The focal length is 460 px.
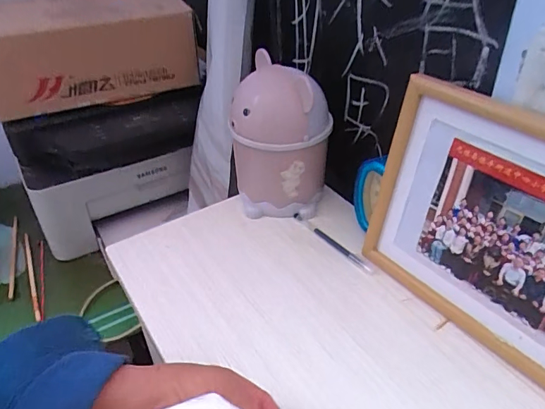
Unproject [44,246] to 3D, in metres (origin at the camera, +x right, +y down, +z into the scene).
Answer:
(-0.409, 0.075, 0.816)

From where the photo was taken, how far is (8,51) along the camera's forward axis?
67.3cm

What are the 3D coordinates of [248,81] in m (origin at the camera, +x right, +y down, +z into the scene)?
(-0.031, -0.161, 0.597)

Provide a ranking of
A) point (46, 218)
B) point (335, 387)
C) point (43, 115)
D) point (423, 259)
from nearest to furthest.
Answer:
point (335, 387) < point (423, 259) < point (43, 115) < point (46, 218)

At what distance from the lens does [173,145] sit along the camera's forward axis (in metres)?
0.800

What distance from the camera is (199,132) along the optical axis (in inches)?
28.98

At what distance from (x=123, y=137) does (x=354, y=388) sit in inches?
21.13

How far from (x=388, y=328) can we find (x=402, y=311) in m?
0.030

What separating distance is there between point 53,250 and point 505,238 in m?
0.734

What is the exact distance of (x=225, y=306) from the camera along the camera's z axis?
0.519 m

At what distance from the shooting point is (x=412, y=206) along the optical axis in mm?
515

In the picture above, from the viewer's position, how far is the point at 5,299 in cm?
76.2

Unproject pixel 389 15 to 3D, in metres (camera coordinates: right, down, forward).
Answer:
(0.145, -0.235, 0.565)

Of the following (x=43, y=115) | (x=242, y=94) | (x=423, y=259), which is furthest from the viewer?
(x=43, y=115)

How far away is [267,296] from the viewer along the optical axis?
0.521 meters

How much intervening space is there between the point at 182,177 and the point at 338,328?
0.481m

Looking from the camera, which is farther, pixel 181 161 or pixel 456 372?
pixel 181 161

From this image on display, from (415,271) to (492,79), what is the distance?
222 mm

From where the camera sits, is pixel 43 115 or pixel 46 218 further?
pixel 46 218

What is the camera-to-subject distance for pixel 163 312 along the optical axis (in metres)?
0.519

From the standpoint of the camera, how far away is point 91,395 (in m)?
0.316

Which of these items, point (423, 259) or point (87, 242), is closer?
point (423, 259)

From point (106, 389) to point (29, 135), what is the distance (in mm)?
535
